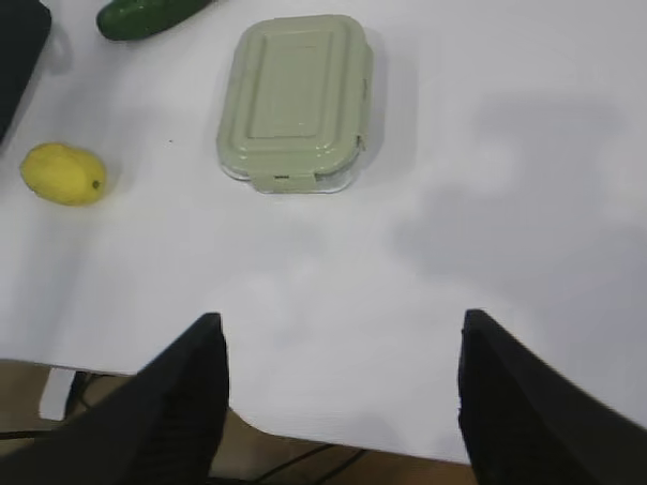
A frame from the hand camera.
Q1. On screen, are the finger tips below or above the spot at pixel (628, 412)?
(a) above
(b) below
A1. (a)

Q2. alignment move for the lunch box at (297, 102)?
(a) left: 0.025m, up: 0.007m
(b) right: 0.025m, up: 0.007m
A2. (a)

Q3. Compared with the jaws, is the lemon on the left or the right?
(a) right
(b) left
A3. (b)

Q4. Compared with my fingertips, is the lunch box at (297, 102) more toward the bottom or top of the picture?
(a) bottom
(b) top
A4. (b)

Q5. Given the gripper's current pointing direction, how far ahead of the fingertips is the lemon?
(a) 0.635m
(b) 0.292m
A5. (b)

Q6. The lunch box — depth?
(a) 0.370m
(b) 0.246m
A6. (a)

